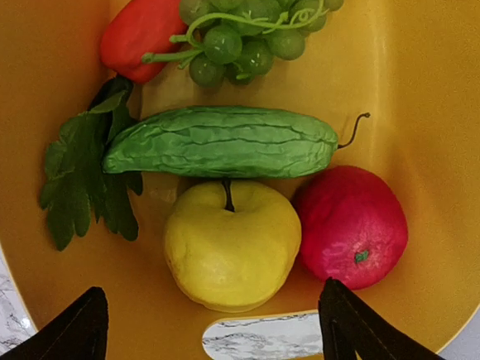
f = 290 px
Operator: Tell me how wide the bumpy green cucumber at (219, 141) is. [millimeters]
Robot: 37 mm, roughly.
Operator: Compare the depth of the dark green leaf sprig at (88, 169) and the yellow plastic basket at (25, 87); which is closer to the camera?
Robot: The yellow plastic basket is closer to the camera.
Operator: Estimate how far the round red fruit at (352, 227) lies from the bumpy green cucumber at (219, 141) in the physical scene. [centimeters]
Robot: Straight line: 8.1 cm.
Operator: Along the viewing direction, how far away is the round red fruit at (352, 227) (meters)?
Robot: 0.131 m from the camera.
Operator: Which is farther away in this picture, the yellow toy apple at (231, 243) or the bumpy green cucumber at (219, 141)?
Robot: I think the bumpy green cucumber.
